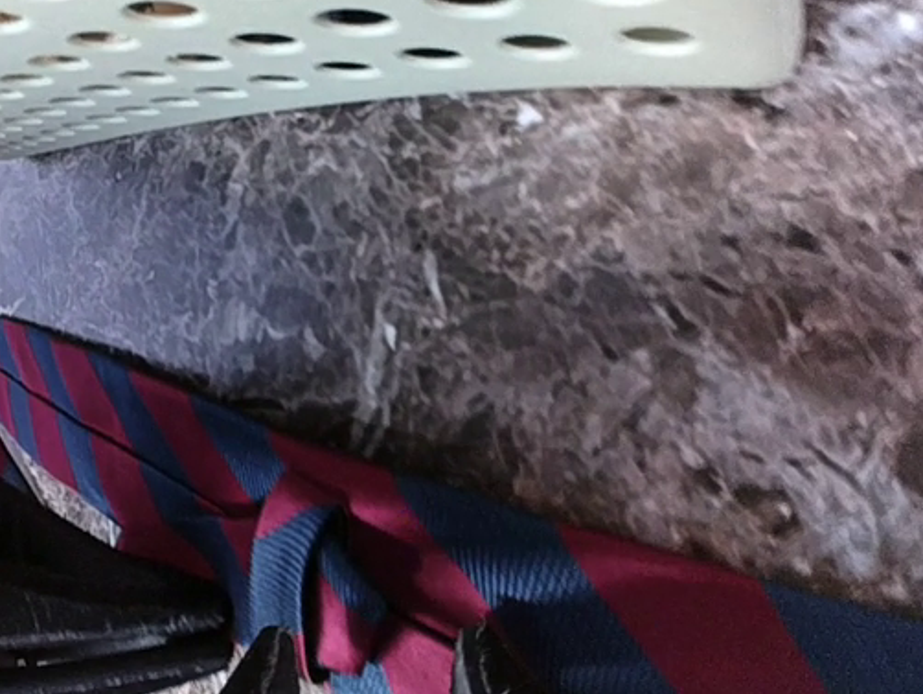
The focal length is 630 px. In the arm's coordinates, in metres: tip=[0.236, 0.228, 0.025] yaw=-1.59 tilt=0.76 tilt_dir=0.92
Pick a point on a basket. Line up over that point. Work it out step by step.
Basket: at (353, 39)
Going straight down, the gripper lands at: (419, 625)
Offset right in the image ~ 0.010 m (measured parallel to the ground, though from here the point appears left of the landing spot)
Offset up in the image ~ 0.088 m
Image right, in the arm's axes = (cos(yaw), sin(yaw)) = (cos(-1.59), sin(-1.59)) = (-0.019, -1.000)
Image up, in the arm's axes = (-sin(yaw), cos(yaw)) = (1.000, -0.019)
Move = offset right * image right + offset up * image up = 0.010 * (-0.019, -1.000) + 0.088 * (1.000, -0.019) = (0.088, -0.012) m
Goal = tip + move = (0.236, 0.228) + (0.088, -0.012) = (0.324, 0.216) m
Length of the move = sqrt(0.088**2 + (-0.012)**2) = 0.089 m
Already lined up (within 0.02 m)? 0.089 >= 0.02, so no
